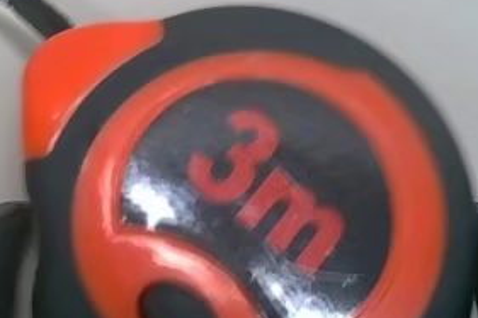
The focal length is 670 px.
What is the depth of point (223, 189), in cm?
8.3
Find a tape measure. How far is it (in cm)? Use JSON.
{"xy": [256, 211], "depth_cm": 8.3}
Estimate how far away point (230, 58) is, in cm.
8.8
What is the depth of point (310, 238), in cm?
8.2
